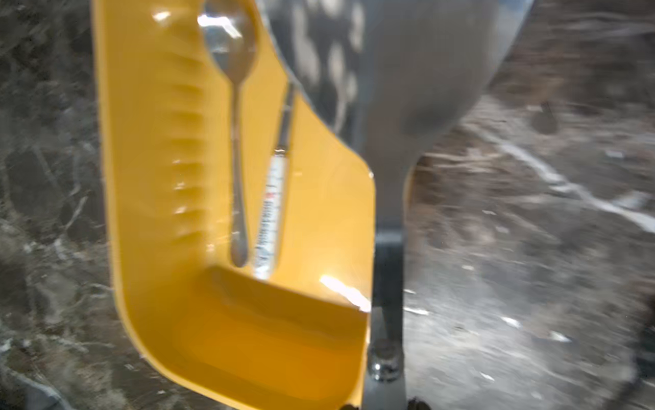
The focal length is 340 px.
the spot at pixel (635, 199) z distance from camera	158 mm
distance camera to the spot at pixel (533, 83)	170 mm
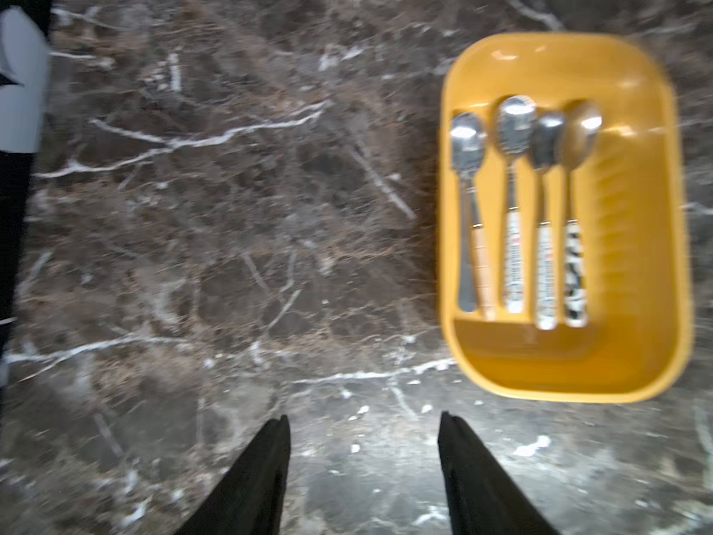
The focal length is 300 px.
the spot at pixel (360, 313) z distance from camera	271 mm
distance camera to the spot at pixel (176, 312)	275 mm
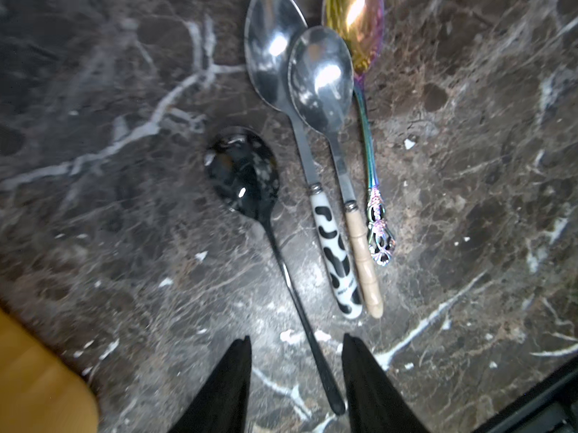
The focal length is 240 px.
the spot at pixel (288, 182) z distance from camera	154 mm
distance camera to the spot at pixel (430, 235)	170 mm
